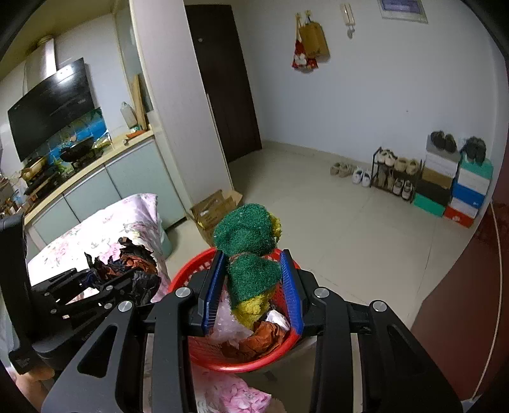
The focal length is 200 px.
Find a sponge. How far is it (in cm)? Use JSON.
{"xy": [251, 274], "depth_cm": 10.3}
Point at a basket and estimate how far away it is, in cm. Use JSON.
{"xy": [204, 353], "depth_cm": 21.1}
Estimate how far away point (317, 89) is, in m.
1.520
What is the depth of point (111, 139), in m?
1.314
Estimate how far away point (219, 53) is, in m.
1.632
